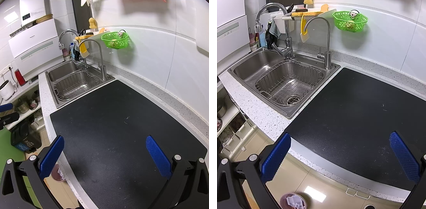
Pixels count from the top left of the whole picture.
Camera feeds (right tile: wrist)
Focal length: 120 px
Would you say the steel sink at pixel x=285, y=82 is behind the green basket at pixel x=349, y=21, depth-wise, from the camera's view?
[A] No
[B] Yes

B

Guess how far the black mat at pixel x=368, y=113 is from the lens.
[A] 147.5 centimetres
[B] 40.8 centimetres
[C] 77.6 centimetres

B

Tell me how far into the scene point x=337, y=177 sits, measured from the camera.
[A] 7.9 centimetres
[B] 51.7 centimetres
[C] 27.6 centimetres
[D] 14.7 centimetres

C

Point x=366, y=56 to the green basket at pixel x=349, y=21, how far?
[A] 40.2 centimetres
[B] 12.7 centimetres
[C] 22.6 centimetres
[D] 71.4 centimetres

C

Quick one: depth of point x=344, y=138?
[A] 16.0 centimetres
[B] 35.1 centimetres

B

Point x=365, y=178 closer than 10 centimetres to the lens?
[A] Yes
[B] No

B

